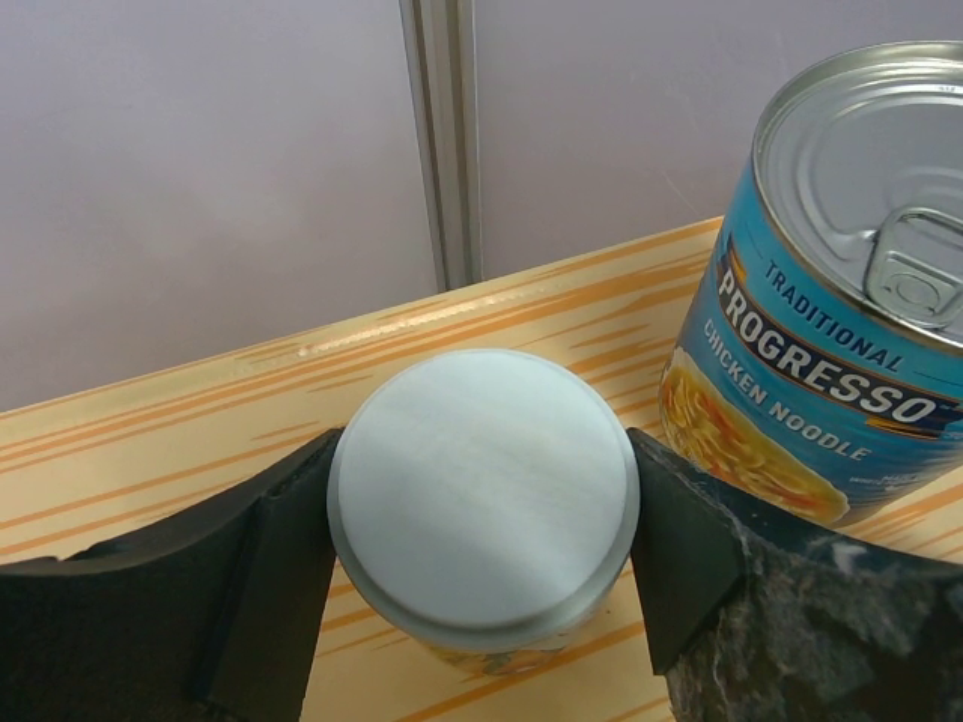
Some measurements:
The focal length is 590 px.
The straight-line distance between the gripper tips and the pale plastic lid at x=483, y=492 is 29 mm.
